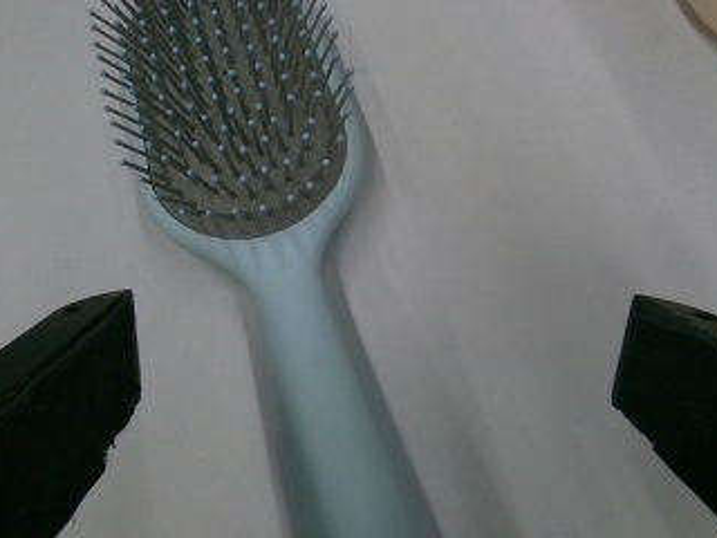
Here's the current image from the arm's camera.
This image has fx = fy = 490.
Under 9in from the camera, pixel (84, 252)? Yes
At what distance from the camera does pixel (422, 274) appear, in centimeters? Its depth is about 15.4cm.
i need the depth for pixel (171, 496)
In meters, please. It's about 0.134m away.
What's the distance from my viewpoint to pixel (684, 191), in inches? Looks like 6.4in.
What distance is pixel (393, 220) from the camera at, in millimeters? Around 160mm.
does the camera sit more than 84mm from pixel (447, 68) Yes
